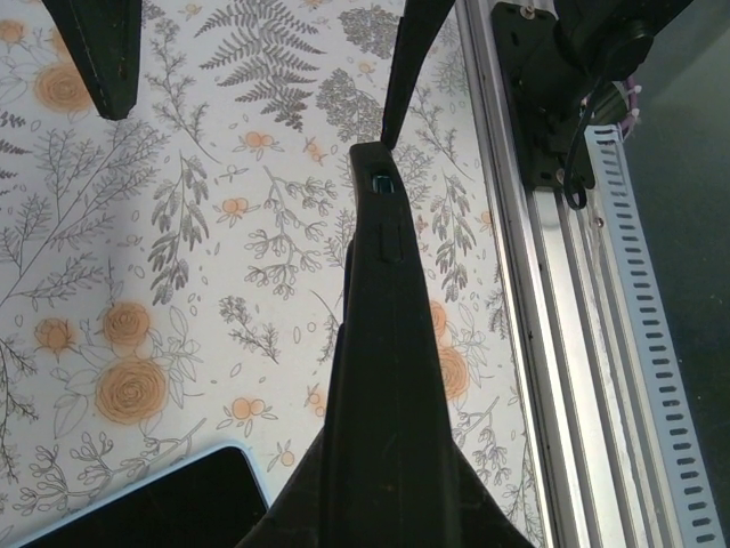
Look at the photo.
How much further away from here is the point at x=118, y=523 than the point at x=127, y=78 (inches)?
The extra depth of the point at x=118, y=523 over the point at x=127, y=78 is 3.7 inches.
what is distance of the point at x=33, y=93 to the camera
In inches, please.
From the lens, the point at x=33, y=93 is about 13.2 inches away.
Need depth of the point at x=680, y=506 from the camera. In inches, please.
Seen from the camera, the point at x=680, y=506 lies at a depth of 14.4 inches.
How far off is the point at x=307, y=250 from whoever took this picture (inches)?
The estimated depth of the point at x=307, y=250 from the camera is 13.9 inches.
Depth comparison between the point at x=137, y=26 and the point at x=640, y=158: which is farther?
Ranking the point at x=137, y=26 and the point at x=640, y=158 by depth, the farther comes out as the point at x=640, y=158.
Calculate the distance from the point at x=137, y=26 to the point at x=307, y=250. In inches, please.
The Euclidean distance from the point at x=137, y=26 to the point at x=307, y=250 measures 7.8 inches.
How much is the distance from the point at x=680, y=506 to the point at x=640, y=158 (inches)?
As the crow flies, the point at x=680, y=506 to the point at x=640, y=158 is 12.2 inches.
